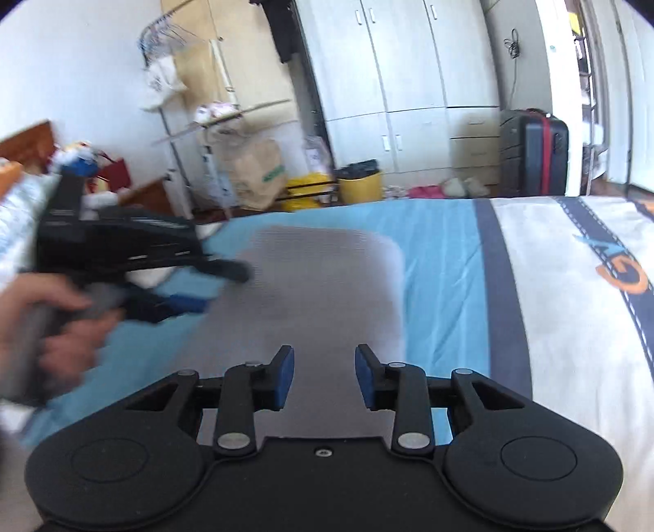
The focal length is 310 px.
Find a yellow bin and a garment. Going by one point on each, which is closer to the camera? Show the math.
Yellow bin: at (366, 189), depth ≈ 147.4 cm
Garment: at (280, 36), depth ≈ 114.7 cm
Comparison: 114.7 < 147.4
Closer to the camera: garment
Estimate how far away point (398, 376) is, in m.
0.09
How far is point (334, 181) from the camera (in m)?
1.79
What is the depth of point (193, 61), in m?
1.59
